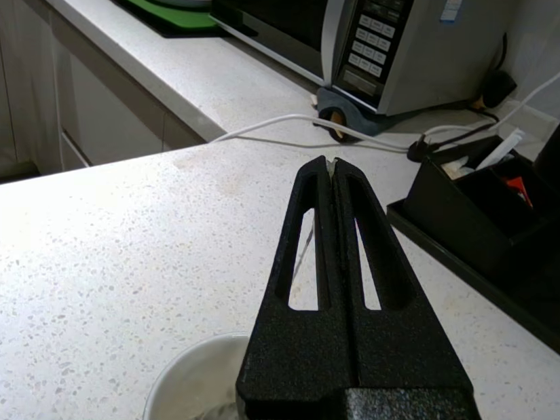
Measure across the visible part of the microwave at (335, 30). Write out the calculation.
True size ~ 53.0 cm
Edges: (227, 30), (506, 30)
Size in pixels = 506 - 227 = 279 px
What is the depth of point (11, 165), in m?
1.592
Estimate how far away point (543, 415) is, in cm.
34.3
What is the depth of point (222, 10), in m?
0.889
